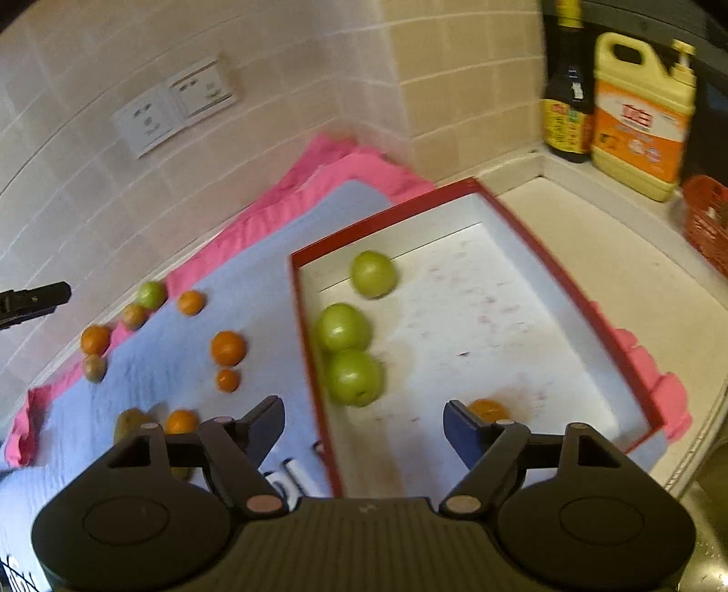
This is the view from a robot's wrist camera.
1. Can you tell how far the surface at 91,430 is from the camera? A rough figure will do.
approx. 36 cm
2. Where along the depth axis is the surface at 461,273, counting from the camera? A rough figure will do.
approx. 35 cm
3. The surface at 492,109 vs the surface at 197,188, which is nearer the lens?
the surface at 492,109
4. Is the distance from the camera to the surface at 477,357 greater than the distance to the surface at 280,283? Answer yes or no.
no
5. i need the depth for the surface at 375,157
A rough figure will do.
approx. 43 cm
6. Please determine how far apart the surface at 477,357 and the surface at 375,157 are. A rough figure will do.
approx. 31 cm
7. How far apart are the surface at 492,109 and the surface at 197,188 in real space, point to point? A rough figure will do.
approx. 44 cm
